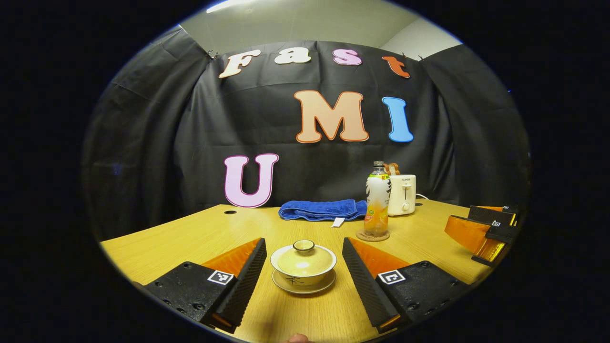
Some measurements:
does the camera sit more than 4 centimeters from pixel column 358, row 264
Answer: yes
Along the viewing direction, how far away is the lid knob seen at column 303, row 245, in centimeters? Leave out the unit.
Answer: 18.2
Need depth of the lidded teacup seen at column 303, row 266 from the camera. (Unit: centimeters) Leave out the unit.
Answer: 15.3
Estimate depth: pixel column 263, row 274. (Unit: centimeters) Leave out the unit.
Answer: 19.3
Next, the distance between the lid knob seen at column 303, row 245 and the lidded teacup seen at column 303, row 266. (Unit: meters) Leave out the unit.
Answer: 0.035
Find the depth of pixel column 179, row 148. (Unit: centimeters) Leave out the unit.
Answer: 60.1
